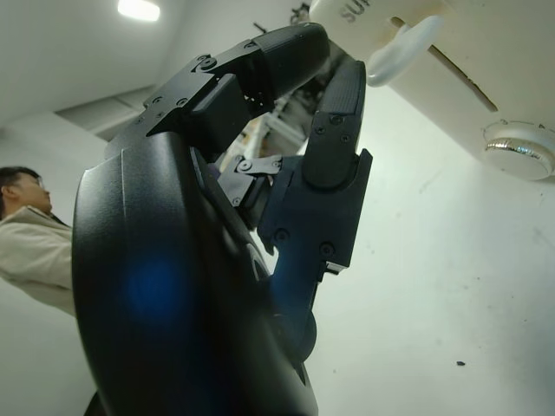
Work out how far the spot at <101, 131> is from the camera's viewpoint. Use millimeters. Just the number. 3290
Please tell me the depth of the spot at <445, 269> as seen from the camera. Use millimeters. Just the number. 200
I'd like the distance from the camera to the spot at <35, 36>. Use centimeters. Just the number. 227.9
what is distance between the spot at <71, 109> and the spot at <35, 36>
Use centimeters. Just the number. 110.4
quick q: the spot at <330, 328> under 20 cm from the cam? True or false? False
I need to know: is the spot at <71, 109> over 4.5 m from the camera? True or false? False
